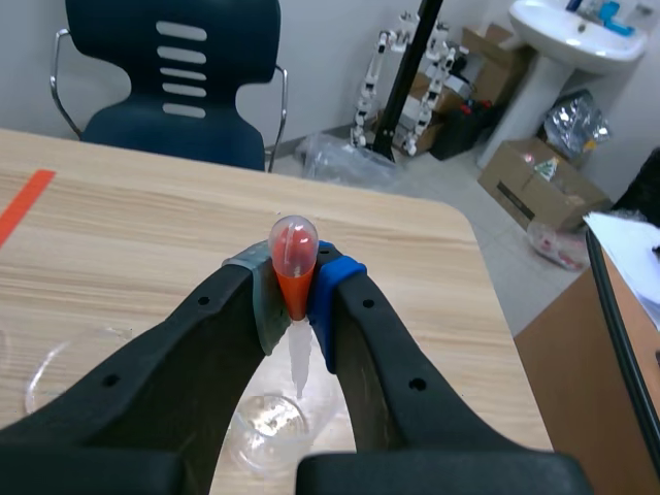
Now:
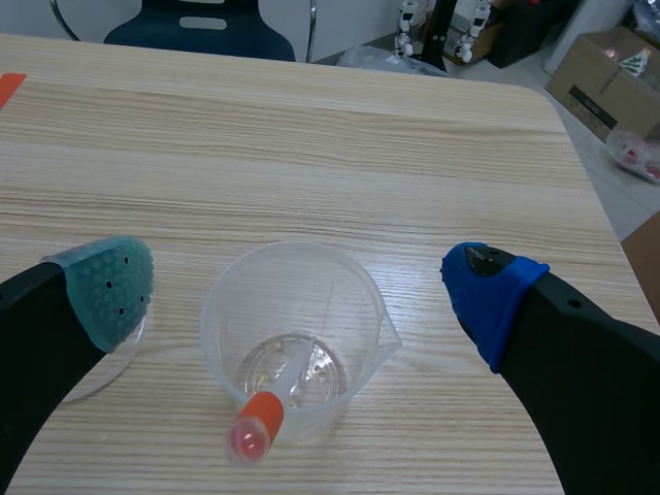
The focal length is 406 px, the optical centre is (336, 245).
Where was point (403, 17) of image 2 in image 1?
[359, 113]
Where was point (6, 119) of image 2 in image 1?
[41, 209]
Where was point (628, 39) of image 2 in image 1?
[541, 148]
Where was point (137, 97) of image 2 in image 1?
[148, 197]
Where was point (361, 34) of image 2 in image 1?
[321, 122]
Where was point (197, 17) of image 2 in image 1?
[179, 104]
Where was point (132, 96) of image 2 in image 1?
[144, 195]
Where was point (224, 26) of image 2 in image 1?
[203, 115]
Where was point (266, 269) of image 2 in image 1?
hidden
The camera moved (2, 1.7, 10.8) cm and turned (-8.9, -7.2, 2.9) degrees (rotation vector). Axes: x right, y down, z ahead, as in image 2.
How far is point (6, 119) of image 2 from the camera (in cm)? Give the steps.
In image 1: (41, 209)
Lens distortion: small
Corrected for the turn = (41, 209) rotated by (8.9, 7.2, -2.9) degrees = (105, 162)
Shift in x = 105 - 6 = 99 px
Pixels from centre = 105 - 336 = -231 px
Depth = (focal length * move right - pixels from centre * move ahead) / shift = (406 * 2 - (-231) * 10.8) / 99 = (812 - (-2494.8)) / 99 = 3306.8 / 99 = 33.4 cm
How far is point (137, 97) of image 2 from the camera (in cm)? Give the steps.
In image 1: (148, 197)
Lens distortion: small
Corrected for the turn = (148, 197) rotated by (8.9, 7.2, -2.9) degrees = (199, 144)
Shift in x = 199 - 137 = 62 px
Pixels from centre = 199 - 336 = -137 px
Depth = (focal length * move right - pixels from centre * move ahead) / shift = (406 * 2 - (-137) * 10.8) / 62 = (812 - (-1479.6)) / 62 = 2291.6 / 62 = 37.0 cm
